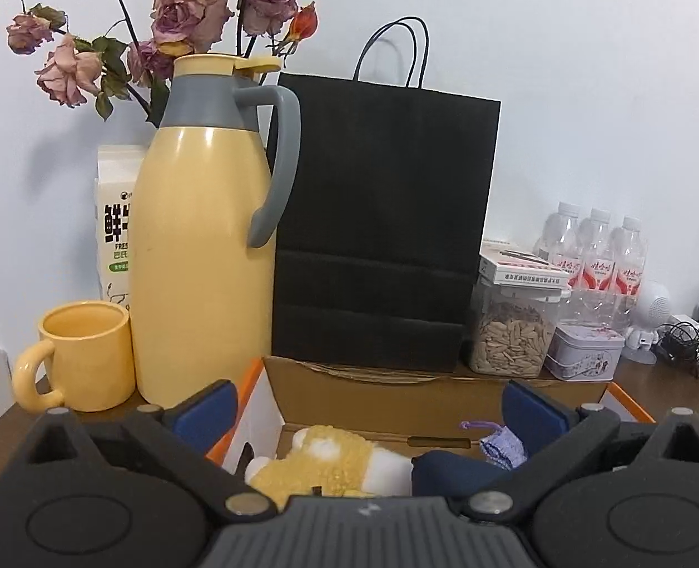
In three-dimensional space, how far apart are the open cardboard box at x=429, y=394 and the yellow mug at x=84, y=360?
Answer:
30.2 cm
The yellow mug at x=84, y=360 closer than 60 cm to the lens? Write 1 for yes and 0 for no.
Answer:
1
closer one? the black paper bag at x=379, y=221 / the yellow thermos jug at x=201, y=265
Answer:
The yellow thermos jug
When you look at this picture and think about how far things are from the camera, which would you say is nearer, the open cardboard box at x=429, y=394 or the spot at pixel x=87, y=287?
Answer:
The open cardboard box at x=429, y=394
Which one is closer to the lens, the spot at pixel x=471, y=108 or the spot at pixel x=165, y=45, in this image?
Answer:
The spot at pixel x=165, y=45
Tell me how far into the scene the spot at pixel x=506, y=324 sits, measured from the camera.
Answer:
47.5 cm
